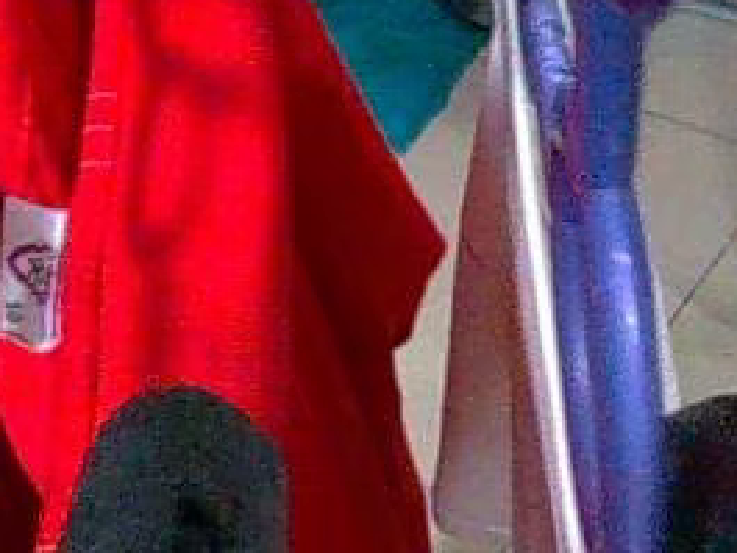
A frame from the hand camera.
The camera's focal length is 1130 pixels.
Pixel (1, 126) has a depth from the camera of 203 mm.
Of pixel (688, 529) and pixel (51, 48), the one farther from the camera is pixel (51, 48).
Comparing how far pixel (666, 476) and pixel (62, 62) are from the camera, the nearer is pixel (666, 476).
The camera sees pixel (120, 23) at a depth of 206 mm.
